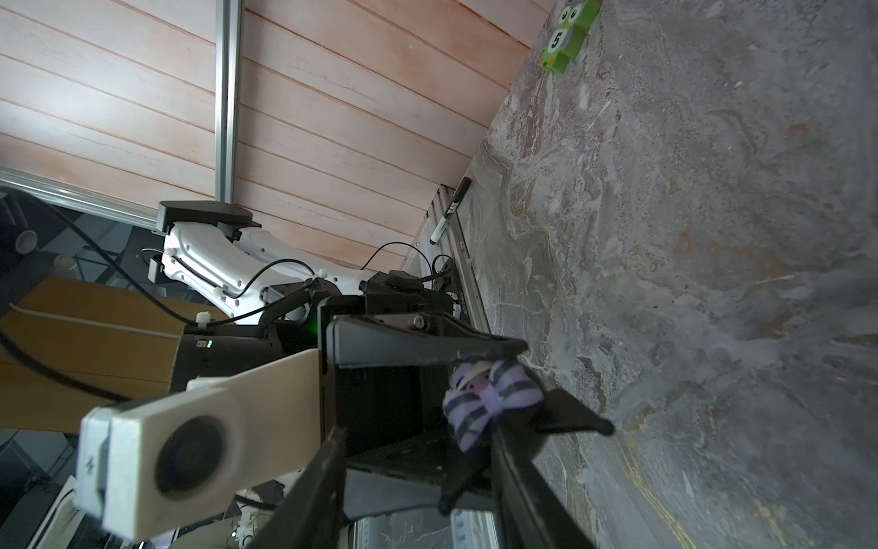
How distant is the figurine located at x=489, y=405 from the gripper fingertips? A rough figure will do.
Roughly 1 inch.
